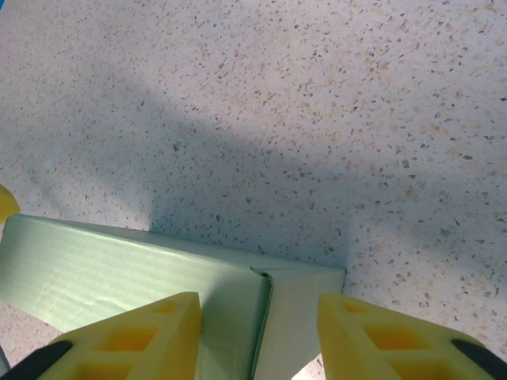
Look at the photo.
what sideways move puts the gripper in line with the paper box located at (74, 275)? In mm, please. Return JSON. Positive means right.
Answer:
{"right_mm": -72}
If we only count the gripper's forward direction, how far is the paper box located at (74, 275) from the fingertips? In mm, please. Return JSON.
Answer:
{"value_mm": 26}
